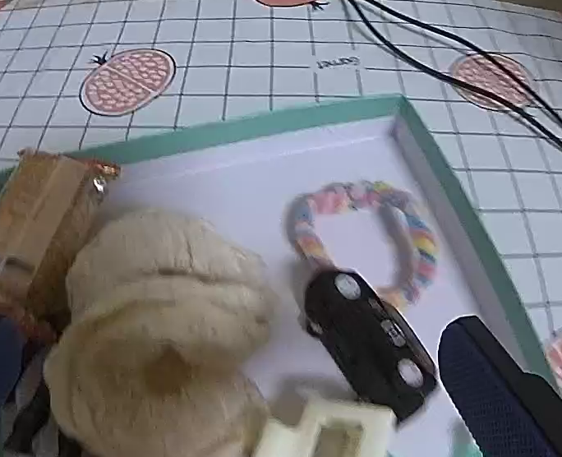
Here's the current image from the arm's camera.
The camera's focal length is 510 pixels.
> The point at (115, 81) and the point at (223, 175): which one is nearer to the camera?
point at (223, 175)
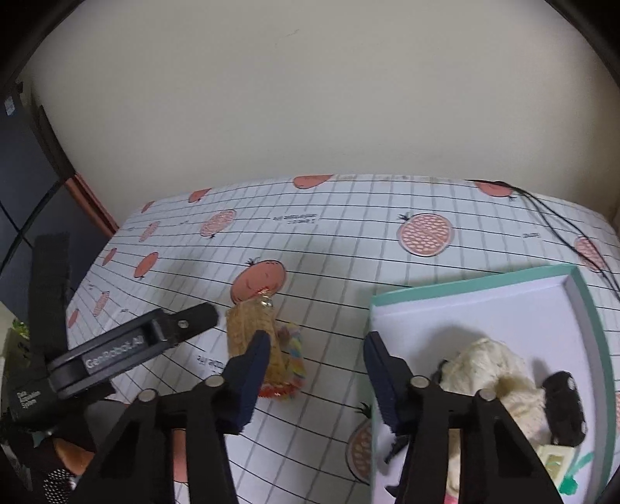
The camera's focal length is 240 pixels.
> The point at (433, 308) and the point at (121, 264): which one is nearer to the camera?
point at (433, 308)
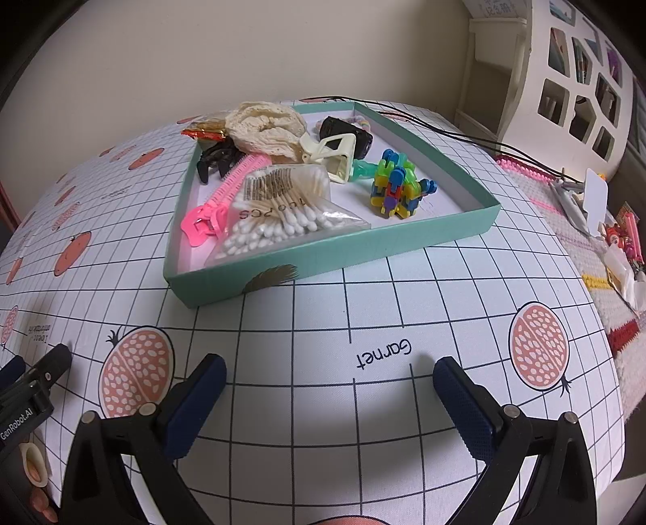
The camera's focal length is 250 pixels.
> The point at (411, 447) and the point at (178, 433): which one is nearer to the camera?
point at (178, 433)
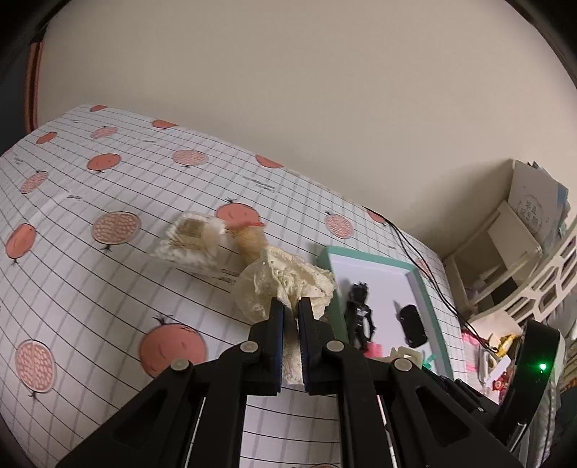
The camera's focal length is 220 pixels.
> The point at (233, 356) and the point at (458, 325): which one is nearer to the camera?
point at (233, 356)
